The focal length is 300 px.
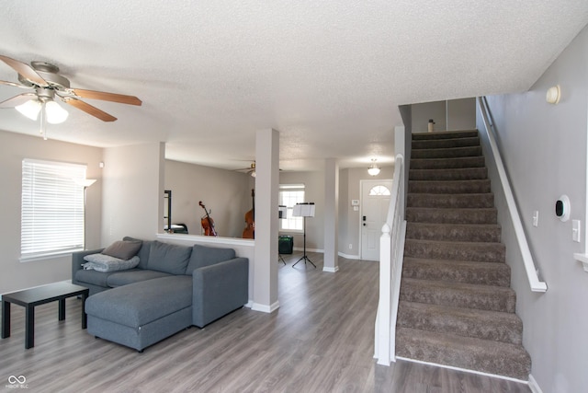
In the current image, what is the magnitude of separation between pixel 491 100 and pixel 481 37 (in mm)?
2456

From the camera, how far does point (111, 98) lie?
214cm

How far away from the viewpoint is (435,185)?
14.4ft

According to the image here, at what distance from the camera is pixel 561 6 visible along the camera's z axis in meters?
1.49

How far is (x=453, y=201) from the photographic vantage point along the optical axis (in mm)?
4043

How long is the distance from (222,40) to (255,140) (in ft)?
8.37

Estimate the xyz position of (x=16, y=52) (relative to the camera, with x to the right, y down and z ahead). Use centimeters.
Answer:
(-183, -95, 199)

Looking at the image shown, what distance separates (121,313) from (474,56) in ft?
11.7

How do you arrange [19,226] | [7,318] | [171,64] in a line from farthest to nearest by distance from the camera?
[19,226], [7,318], [171,64]

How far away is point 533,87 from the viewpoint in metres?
2.45

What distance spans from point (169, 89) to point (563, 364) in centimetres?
345

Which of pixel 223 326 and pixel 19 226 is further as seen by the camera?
pixel 19 226

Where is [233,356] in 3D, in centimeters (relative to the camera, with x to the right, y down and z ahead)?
(-56, 148, 280)

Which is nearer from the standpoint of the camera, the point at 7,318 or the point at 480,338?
the point at 480,338

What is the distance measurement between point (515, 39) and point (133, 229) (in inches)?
213

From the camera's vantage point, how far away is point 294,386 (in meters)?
2.36

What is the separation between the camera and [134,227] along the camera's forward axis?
5094mm

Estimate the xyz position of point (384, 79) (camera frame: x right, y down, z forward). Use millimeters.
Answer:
(713, -920, 2385)

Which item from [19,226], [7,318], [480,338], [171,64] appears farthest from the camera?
[19,226]

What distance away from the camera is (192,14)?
1.57 m

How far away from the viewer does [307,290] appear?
4930mm

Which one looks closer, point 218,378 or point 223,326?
point 218,378

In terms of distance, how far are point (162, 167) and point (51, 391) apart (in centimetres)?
328
